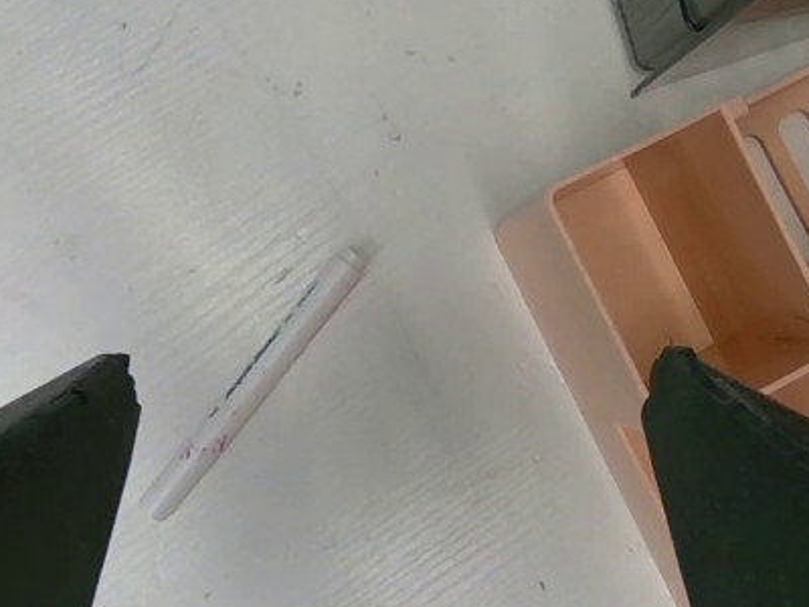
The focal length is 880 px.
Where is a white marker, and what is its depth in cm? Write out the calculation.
Pixel: (203, 450)
Edges: (151, 513), (356, 255)
Span in the image = sqrt((356 - 151)**2 + (513 - 255)**2) = 330 px
Physical span ~ 12.3 cm
Depth = focal length * physical span / span in the image = 880 * 12.3 / 330 = 32.8 cm
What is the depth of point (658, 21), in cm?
31.8
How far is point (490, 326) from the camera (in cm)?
34.3
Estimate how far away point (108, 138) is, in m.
0.34
